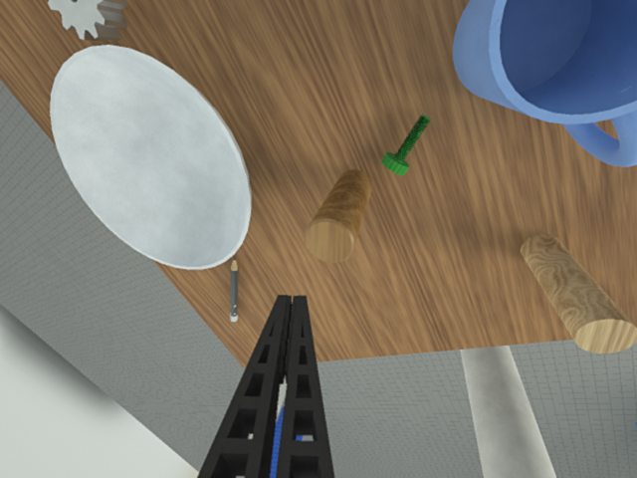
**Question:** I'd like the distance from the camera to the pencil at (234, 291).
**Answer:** Somewhere near 31.5 cm.

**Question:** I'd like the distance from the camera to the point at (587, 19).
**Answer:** Somewhere near 13.9 cm.

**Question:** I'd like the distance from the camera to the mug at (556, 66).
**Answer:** Somewhere near 15.1 cm.

